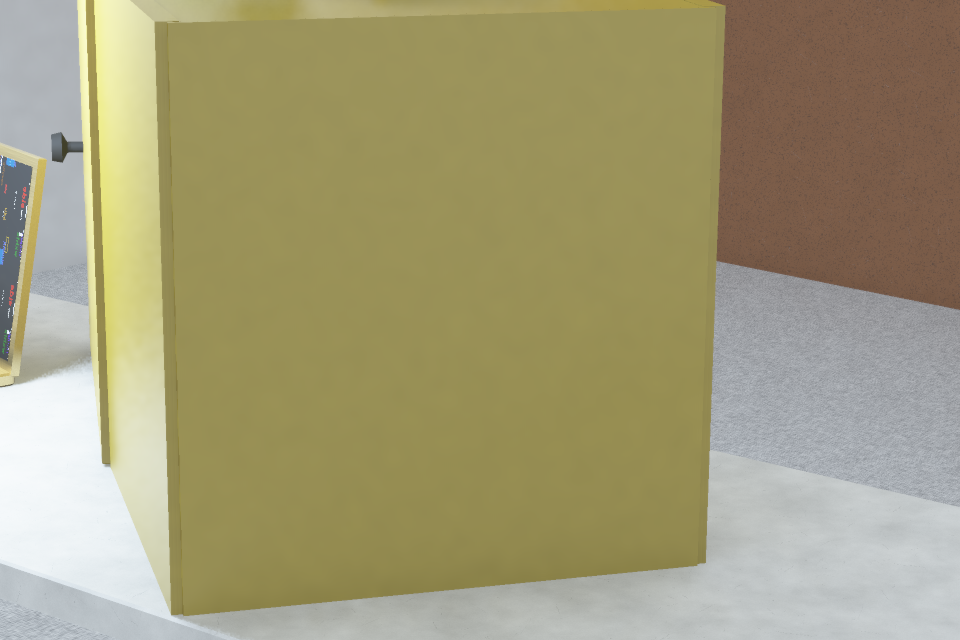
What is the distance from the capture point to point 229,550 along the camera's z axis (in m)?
1.497

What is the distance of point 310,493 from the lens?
150.2 cm

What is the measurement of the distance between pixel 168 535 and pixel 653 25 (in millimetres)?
458

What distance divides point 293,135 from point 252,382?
16.2cm

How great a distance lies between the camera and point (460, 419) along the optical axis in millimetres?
1519

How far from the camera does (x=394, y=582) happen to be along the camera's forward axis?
5.036ft

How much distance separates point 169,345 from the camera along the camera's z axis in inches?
57.26

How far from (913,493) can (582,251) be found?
2799 millimetres

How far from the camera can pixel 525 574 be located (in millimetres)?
1561

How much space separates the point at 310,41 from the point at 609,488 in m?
0.373

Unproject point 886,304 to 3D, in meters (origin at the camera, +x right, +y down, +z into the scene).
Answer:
(0.985, -0.038, 5.543)

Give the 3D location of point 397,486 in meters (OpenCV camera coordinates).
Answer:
(-0.055, 0.110, 1.518)

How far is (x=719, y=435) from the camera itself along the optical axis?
14.833ft

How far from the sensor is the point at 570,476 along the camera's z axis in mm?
1552

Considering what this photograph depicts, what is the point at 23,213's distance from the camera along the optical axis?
199.4 cm

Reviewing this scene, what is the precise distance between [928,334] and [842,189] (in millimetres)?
543

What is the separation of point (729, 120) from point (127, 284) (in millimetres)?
4363

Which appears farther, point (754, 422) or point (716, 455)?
point (754, 422)

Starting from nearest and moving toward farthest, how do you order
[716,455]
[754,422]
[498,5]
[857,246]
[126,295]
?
[498,5], [126,295], [716,455], [754,422], [857,246]

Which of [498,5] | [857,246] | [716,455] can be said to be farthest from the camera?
[857,246]

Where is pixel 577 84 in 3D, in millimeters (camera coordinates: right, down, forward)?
(63, -153, 1483)

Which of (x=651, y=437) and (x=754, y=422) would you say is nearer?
(x=651, y=437)

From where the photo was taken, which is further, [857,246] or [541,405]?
[857,246]
